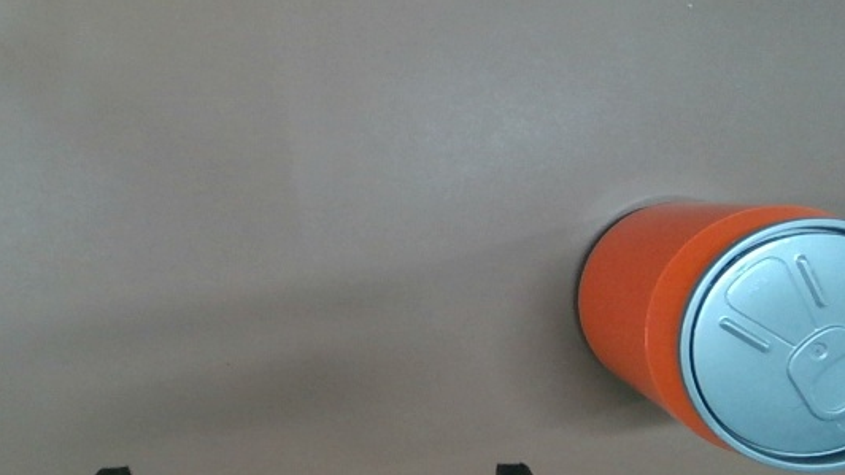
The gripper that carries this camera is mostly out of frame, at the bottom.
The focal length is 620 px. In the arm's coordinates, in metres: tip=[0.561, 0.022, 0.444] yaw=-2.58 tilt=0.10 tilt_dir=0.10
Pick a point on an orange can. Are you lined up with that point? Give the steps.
Orange can: pixel (721, 307)
Going straight down, the gripper lands at: (383, 278)
Error right in the picture ≈ 0.228 m
Error up in the picture ≈ 0.004 m
Picture right, in the arm's axes = (cos(yaw), sin(yaw)) = (cos(-2.58), sin(-2.58)) = (-0.846, -0.533)
Picture up, in the arm's axes = (-sin(yaw), cos(yaw)) = (0.533, -0.846)
Move = error right × picture right + error up × picture up = 0.228 × (-0.846, -0.533) + 0.004 × (0.533, -0.846) = (-0.191, -0.125) m
Goal = tip + move = (0.561, 0.022) + (-0.191, -0.125) = (0.370, -0.103) m
Length of the move = √((-0.191)² + (-0.125)²) = 0.228 m
Lined up (within 0.02 m)? 0.228 ≥ 0.02, so no
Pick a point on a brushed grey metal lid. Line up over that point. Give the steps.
Brushed grey metal lid: pixel (771, 334)
Going straight down, the gripper lands at: (383, 278)
Error right in the picture ≈ 0.260 m
Error up in the picture ≈ -0.013 m
Picture right, in the arm's axes = (cos(yaw), sin(yaw)) = (cos(-2.58), sin(-2.58)) = (-0.846, -0.533)
Picture up, in the arm's axes = (-sin(yaw), cos(yaw)) = (0.533, -0.846)
Move = error right × picture right + error up × picture up = 0.260 × (-0.846, -0.533) + (-0.013) × (0.533, -0.846) = (-0.227, -0.128) m
Goal = tip + move = (0.561, 0.022) + (-0.227, -0.128) = (0.334, -0.106) m
Length of the move = √((-0.227)² + (-0.128)²) = 0.261 m
Lined up before moving (within 0.02 m)? 0.261 ≥ 0.02, so no
